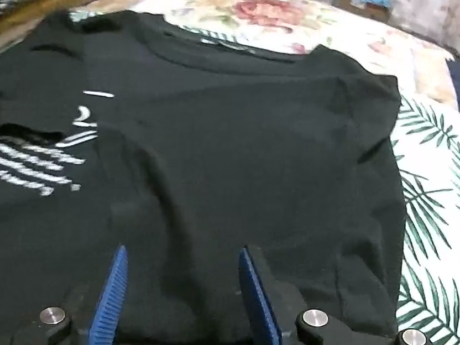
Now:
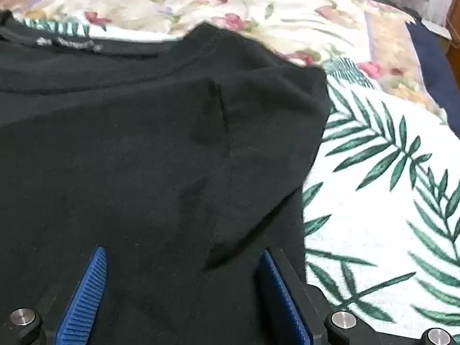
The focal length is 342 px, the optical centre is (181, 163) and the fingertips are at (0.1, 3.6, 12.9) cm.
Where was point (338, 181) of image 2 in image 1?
[406, 140]
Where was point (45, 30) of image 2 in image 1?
[201, 34]
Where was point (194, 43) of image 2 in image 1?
[317, 57]
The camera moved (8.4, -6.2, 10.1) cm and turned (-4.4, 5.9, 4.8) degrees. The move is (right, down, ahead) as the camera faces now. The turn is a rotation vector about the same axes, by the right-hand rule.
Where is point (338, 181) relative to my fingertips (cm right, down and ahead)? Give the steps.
Same point in image 1: (406, 140)
Lens distortion: too large to triangulate
Estimated depth ≈ 15.2 cm
Right of the camera ≈ 7.6 cm
Down from the camera ≈ 0.9 cm
Offset = (right, down, depth) - fingertips = (7.6, 0.9, 15.2) - (0.1, 3.6, 12.9) = (7.5, -2.7, 2.3) cm
Is that point where the fingertips would close? no
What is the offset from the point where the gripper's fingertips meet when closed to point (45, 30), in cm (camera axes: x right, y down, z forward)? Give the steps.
Same point in image 1: (201, 34)
Lens distortion: too large to triangulate
Estimated depth ≈ 23.2 cm
Right of the camera ≈ -10.5 cm
Down from the camera ≈ -10.2 cm
Offset = (right, down, depth) - fingertips = (-10.5, -10.2, 23.2) - (0.1, 3.6, 12.9) = (-10.6, -13.8, 10.3) cm
Is that point where the fingertips would close? no
